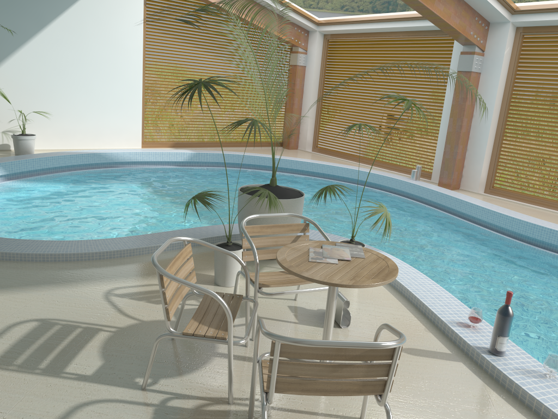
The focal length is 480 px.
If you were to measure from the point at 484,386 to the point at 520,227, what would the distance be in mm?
4766

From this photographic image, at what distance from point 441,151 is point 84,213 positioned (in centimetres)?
677

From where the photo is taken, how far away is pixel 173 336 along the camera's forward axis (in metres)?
2.54

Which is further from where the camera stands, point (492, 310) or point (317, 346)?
point (492, 310)

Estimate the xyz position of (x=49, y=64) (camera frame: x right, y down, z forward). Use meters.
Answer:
(-4.42, -2.80, 9.31)

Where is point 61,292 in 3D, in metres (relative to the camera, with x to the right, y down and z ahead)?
(-1.66, 0.63, 3.69)

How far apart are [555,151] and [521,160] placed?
746cm

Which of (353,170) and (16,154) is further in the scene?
(353,170)

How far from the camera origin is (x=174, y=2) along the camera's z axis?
35.9ft

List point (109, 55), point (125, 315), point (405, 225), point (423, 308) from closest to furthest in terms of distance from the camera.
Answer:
1. point (125, 315)
2. point (423, 308)
3. point (405, 225)
4. point (109, 55)

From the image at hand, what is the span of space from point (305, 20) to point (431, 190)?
5722 mm

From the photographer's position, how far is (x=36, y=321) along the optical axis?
3240mm

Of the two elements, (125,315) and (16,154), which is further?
(16,154)

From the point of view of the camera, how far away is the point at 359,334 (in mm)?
3450

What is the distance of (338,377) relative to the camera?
79.3 inches

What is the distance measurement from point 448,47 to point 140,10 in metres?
6.42

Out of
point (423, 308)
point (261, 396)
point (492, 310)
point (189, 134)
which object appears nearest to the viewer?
point (261, 396)

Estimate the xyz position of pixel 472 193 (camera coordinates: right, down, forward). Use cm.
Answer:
(365, -30, 914)

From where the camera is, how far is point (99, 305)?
3527mm

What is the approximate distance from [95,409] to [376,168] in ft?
30.7

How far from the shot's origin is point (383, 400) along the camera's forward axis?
208 cm

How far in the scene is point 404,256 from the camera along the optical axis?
237 inches

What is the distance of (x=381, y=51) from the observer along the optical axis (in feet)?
36.9
